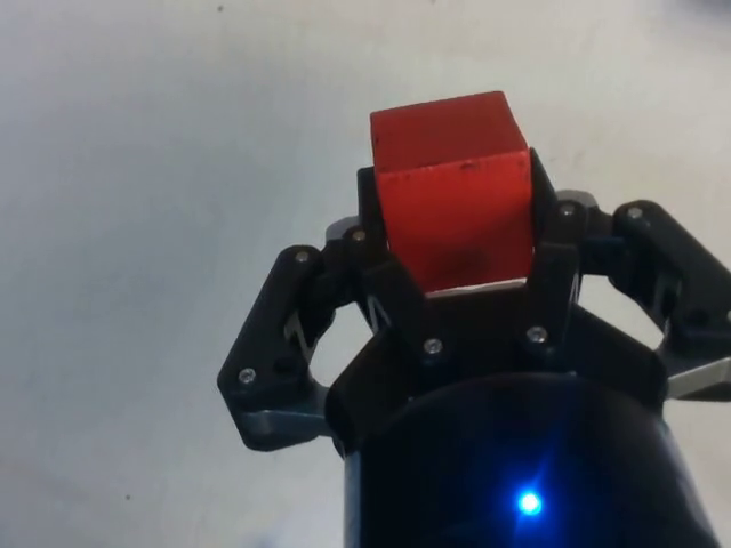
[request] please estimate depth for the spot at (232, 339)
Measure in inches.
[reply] Approx. 20 inches
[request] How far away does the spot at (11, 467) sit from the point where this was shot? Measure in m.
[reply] Approx. 0.56 metres
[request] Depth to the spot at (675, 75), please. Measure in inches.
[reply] Approx. 16 inches
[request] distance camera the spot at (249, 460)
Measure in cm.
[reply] Approx. 58 centimetres
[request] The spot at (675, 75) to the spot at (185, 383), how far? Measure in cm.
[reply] Approx. 39 centimetres
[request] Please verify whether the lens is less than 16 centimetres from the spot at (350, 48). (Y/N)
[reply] N
